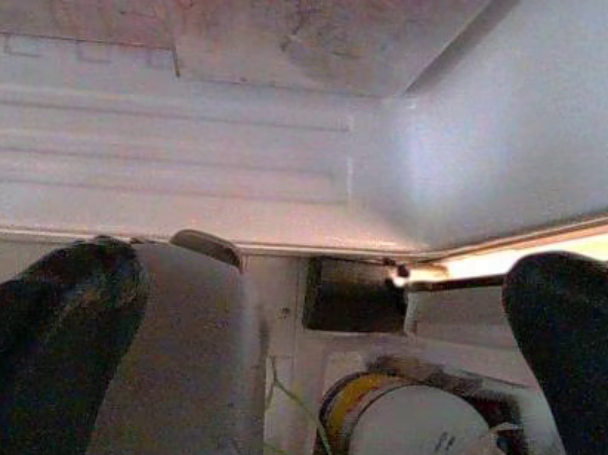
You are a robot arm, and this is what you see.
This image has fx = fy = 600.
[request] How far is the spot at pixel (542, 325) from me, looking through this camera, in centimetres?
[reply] approx. 9.7 centimetres
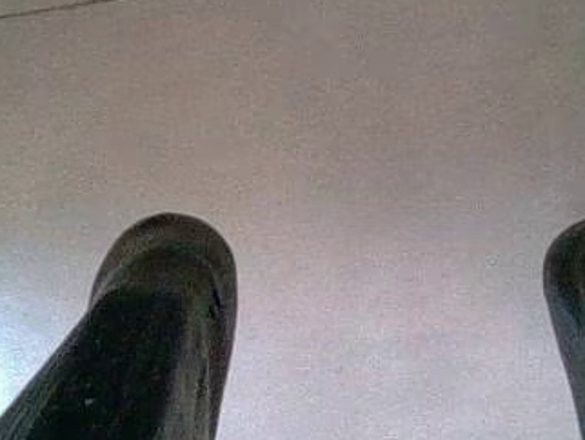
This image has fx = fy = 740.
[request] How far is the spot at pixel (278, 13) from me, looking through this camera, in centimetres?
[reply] approx. 57.6 centimetres
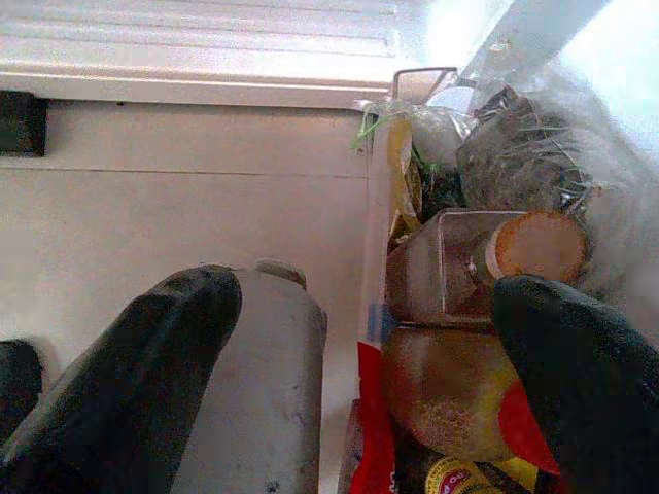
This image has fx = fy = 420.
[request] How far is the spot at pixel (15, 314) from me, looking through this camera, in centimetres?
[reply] approx. 50.2 centimetres
